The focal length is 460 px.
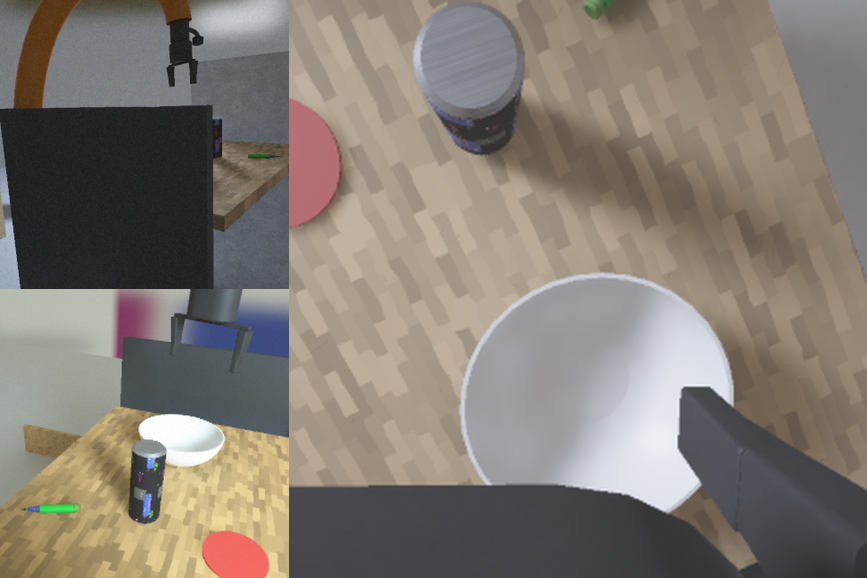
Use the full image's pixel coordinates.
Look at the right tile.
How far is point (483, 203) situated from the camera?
0.35m

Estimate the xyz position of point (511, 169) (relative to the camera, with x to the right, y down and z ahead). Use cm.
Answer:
(-5.1, -9.2, 34.6)

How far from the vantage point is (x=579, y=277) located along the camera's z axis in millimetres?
302

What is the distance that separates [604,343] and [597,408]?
0.06 metres

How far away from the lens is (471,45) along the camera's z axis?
0.675 feet

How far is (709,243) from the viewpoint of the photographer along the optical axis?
1.251 feet

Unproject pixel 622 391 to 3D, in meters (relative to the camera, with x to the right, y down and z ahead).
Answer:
(0.035, 0.084, 0.384)

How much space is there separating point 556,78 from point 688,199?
0.454 ft

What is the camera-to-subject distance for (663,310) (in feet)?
1.13

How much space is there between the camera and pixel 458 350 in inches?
14.20

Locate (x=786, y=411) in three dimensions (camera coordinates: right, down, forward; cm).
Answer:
(17.4, 10.3, 41.5)

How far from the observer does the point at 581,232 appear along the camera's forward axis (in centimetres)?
36.3

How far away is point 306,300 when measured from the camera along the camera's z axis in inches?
13.17

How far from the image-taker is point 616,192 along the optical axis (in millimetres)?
363
